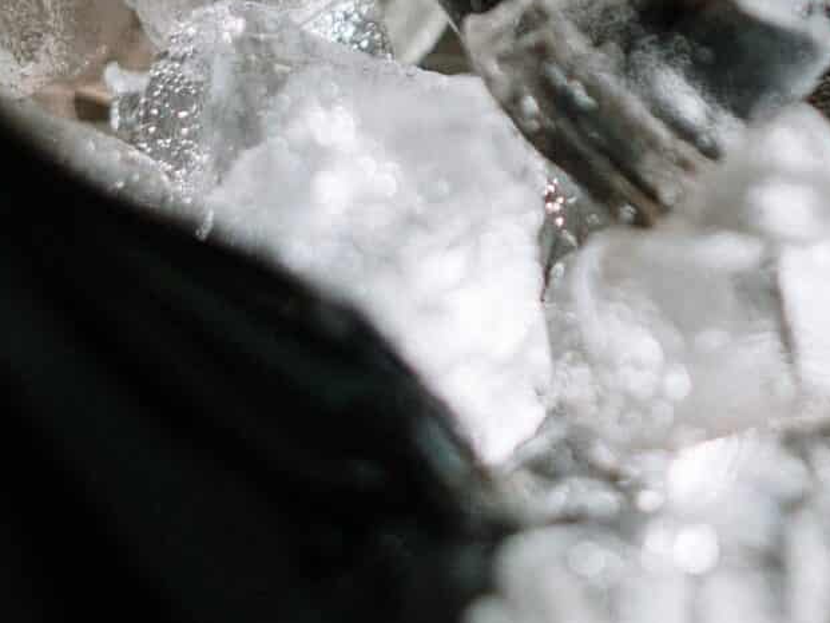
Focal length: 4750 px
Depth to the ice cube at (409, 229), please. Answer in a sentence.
I'd estimate 518 mm.
